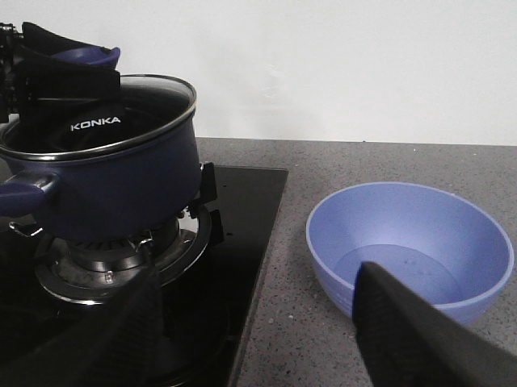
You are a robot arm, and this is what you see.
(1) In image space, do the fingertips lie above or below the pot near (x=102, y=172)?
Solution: below
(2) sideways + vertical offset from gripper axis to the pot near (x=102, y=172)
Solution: left 11.5 cm, then down 2.4 cm
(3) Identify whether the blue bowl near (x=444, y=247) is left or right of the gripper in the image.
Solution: right
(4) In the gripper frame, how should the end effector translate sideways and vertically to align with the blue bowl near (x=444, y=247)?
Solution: right 16.5 cm, then down 10.6 cm
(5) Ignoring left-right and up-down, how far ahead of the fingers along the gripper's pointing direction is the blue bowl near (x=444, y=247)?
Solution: 21.1 cm
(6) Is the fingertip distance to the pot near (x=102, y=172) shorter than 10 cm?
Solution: no
